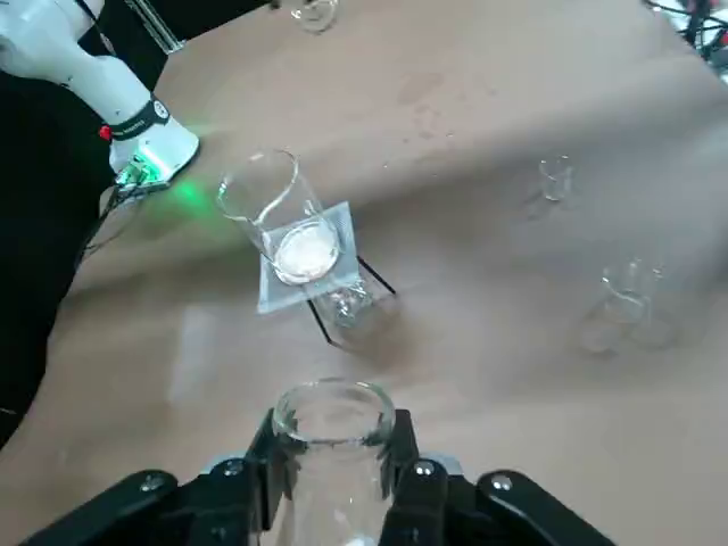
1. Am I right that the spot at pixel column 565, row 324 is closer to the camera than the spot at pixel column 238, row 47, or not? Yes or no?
yes
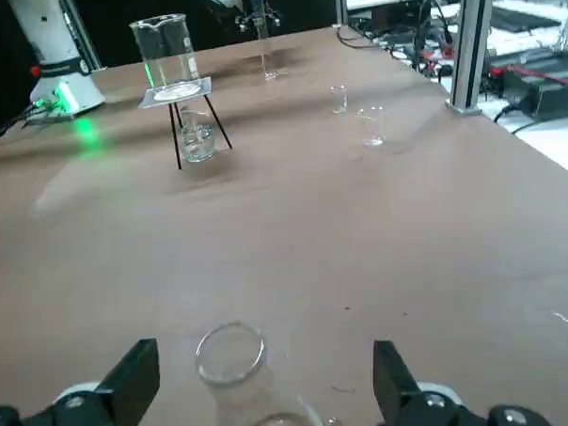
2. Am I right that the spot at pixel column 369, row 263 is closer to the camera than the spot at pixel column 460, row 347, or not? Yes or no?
no
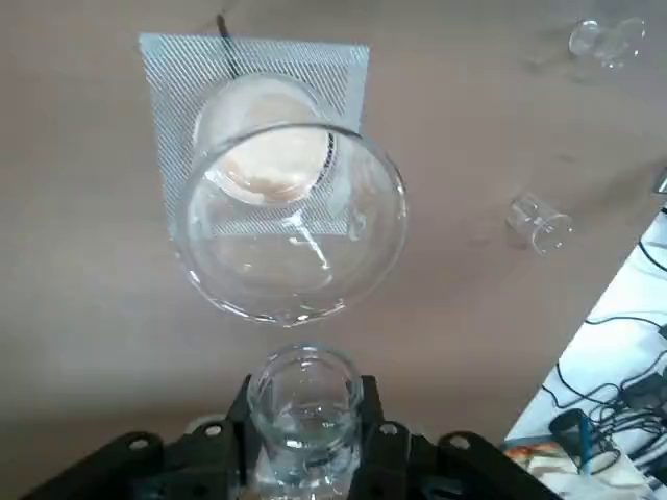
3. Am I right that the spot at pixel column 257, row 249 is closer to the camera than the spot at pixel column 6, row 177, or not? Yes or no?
yes
